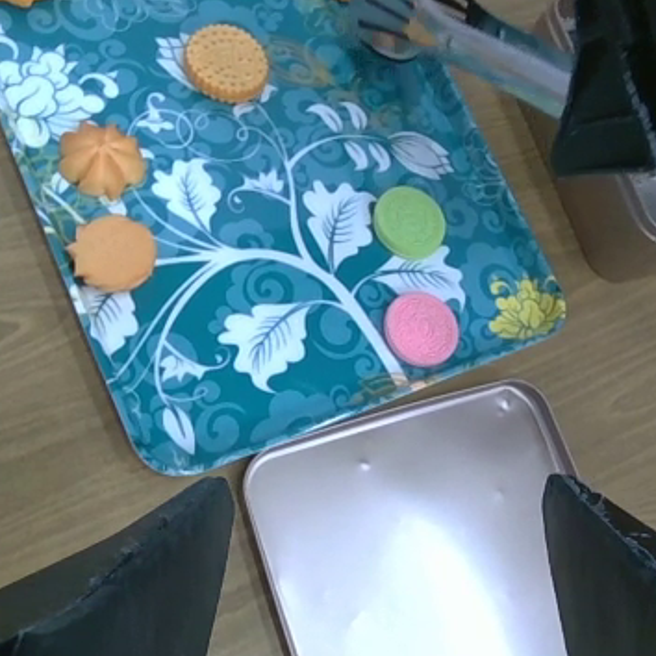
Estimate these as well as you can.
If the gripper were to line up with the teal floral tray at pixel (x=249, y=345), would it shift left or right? Left
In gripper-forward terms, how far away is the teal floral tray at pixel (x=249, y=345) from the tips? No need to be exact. 18 cm
